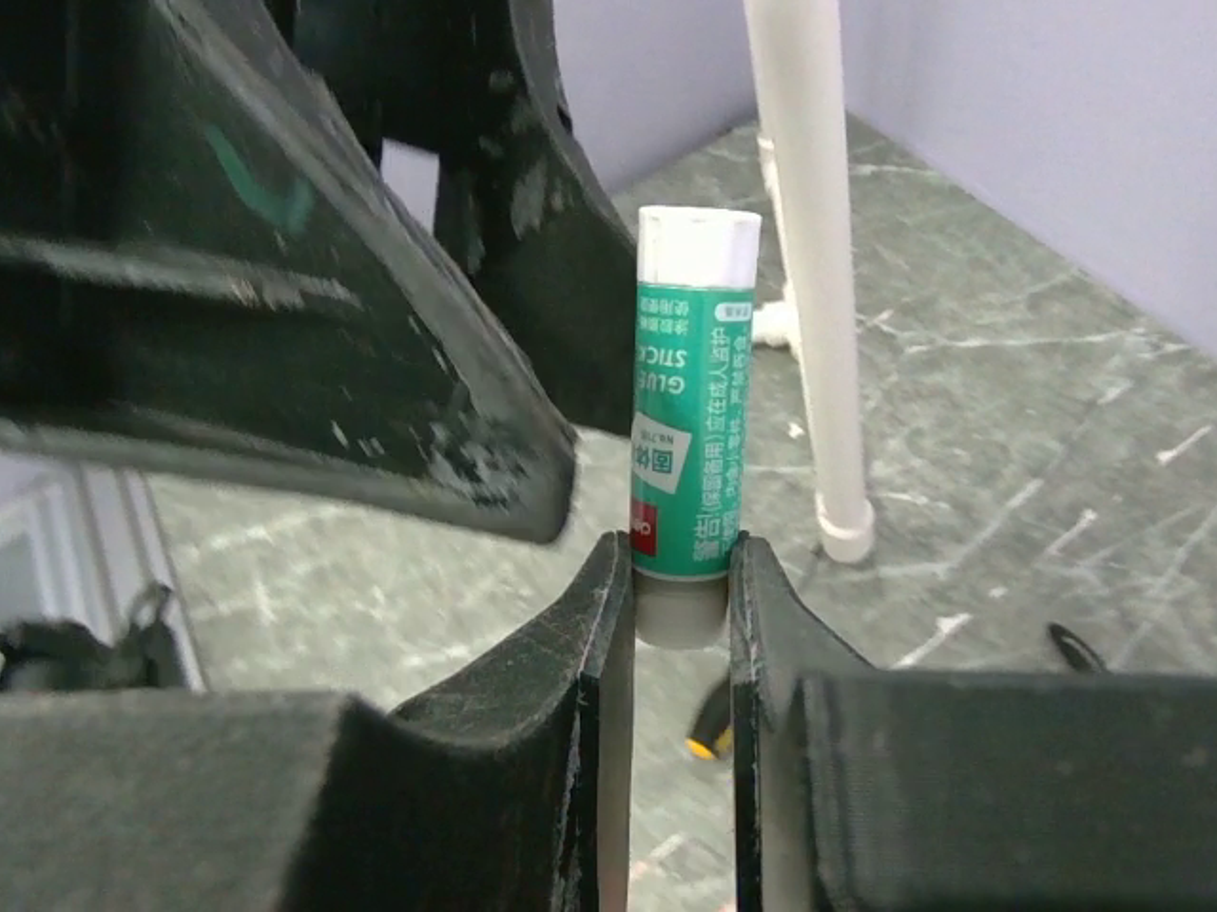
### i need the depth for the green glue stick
about 12 cm

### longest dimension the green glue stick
about 7 cm

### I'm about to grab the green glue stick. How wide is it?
about 2 cm

